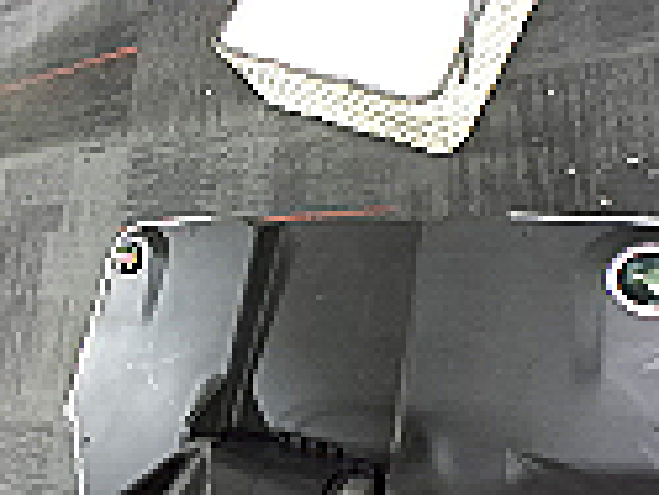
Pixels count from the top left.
> What distance is the spot at pixel <44, 392> from the camera at?
0.962 m
> Estimate, in the real 3D scene, the distance from the spot at pixel <466, 181> to the basket at <382, 60>.
0.227 m
> What distance separates the basket at <382, 60> from the camera?
0.614 m
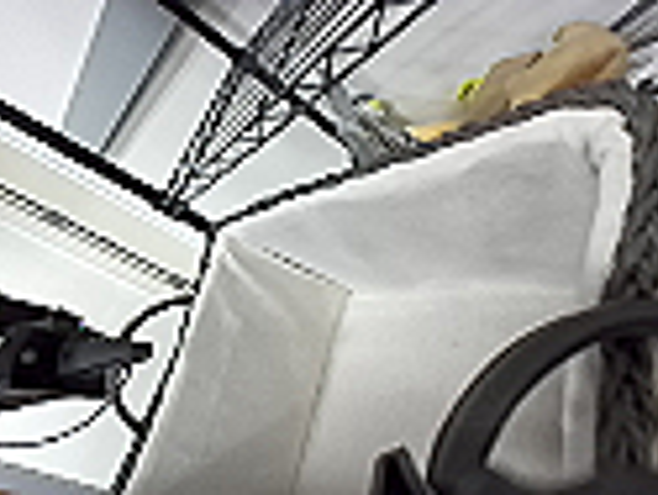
> What distance is the spot at pixel <55, 286> from the camera at?
2.614 m
> Estimate, in the real 3D scene, the distance from the spot at pixel <18, 165> to the spot at pixel <55, 286>.
0.675 m
> What distance separates the spot at pixel <18, 165> from the camera?
2.406 m
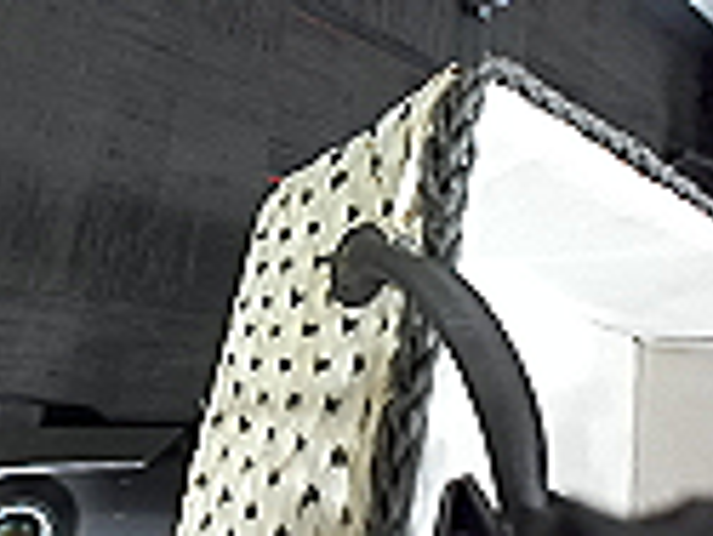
> What distance is the spot at pixel <151, 327> from the camera at?
0.790 m
> Estimate, in the real 3D scene, the distance from the spot at pixel <111, 116> to the spot at pixel <151, 327>.
0.319 m
> What distance separates the spot at pixel <282, 88> from the camera?
0.941 m
